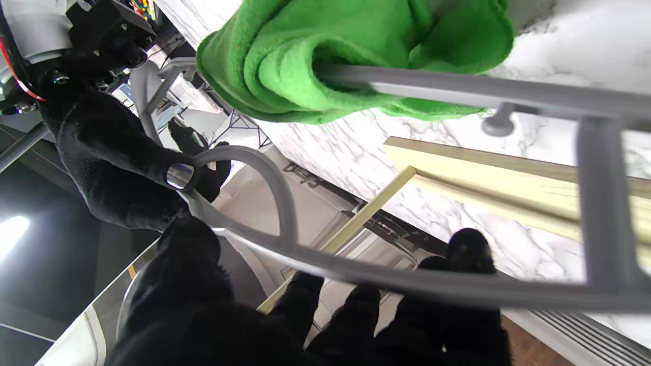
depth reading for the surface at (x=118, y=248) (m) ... 4.10
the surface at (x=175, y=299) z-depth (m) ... 0.06
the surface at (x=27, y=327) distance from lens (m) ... 2.70
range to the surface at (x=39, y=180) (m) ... 3.94
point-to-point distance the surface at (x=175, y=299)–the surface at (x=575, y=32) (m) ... 0.22
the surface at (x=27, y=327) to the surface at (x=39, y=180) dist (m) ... 2.27
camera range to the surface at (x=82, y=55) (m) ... 0.19
